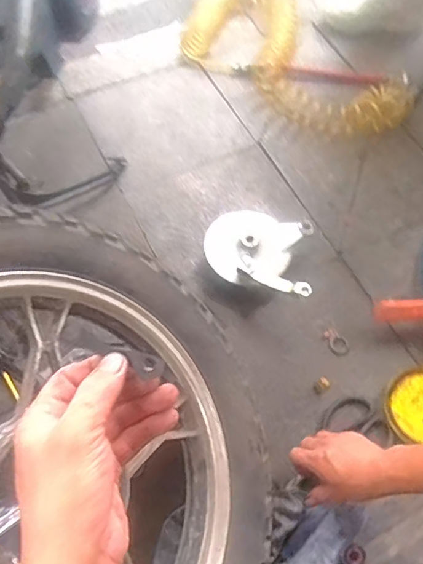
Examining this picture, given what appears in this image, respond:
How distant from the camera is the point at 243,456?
589mm

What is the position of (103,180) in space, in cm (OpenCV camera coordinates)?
(-20.7, -19.4, 92.8)

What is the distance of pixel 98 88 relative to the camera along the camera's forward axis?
3.444ft

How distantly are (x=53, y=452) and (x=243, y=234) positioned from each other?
59.0 centimetres

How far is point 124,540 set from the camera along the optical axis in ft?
0.894

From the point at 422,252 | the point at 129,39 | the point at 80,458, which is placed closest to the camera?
the point at 80,458

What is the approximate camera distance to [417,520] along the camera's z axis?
0.631 metres

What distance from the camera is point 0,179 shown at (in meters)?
0.816

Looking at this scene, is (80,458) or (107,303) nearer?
(80,458)

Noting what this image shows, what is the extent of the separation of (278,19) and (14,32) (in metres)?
0.765

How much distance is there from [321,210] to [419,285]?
0.222 meters

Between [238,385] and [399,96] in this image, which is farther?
[399,96]

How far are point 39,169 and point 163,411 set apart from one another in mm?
787

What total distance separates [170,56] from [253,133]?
0.975 ft

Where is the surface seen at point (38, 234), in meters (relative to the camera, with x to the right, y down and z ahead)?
(-0.176, -0.048, 0.489)

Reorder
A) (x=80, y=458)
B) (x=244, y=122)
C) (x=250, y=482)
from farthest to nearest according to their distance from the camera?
(x=244, y=122) > (x=250, y=482) > (x=80, y=458)

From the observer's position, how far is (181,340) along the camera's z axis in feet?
1.938

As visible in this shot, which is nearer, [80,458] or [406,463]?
[80,458]

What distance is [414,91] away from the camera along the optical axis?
1024 mm

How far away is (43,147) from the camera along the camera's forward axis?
99.0 centimetres

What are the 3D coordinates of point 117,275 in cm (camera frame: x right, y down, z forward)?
(-10.8, -0.7, 54.8)

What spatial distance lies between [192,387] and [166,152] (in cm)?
54.4

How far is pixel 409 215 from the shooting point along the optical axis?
0.909 meters
